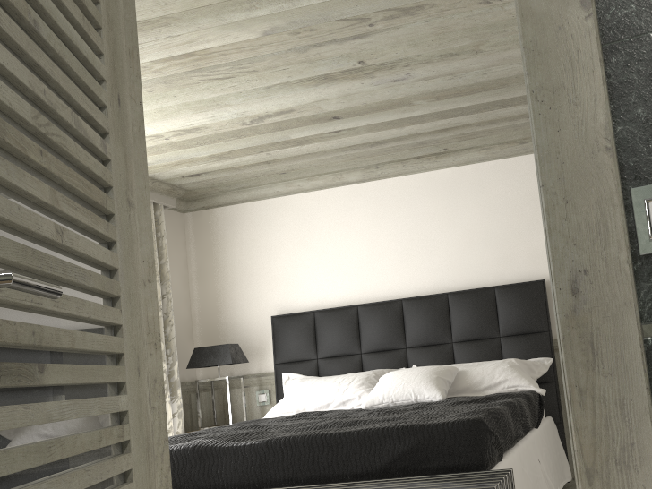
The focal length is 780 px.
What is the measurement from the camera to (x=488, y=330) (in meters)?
6.21

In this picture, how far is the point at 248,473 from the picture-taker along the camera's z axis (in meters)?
3.83

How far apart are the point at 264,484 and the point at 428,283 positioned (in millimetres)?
3128

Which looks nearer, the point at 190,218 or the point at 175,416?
the point at 175,416

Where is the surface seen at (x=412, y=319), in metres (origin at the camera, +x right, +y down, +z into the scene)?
(0.72, 0.62, 6.47)

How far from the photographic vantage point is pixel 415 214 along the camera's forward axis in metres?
6.71

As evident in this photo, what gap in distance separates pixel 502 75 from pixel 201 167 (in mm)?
2653

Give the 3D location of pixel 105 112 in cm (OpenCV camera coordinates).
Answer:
(-52, -31, 199)

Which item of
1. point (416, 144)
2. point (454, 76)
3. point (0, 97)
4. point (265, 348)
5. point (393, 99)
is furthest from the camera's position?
point (265, 348)

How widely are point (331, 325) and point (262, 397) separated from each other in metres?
0.93

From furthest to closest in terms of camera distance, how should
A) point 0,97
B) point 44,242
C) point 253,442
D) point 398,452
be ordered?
point 253,442, point 398,452, point 44,242, point 0,97

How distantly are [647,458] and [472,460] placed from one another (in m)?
2.16

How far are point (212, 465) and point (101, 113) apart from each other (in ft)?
7.93

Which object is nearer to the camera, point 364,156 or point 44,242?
point 44,242

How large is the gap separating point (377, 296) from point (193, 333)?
179cm

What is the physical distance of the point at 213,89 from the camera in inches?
188

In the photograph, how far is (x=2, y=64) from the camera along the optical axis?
1.39 m

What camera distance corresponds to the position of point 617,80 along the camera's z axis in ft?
4.81

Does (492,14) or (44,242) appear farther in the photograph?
(492,14)

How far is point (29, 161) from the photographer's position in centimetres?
149

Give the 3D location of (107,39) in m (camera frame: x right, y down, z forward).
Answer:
(-0.53, -0.50, 2.06)

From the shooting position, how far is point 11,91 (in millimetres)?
1415

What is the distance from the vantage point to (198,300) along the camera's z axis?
7.38 metres
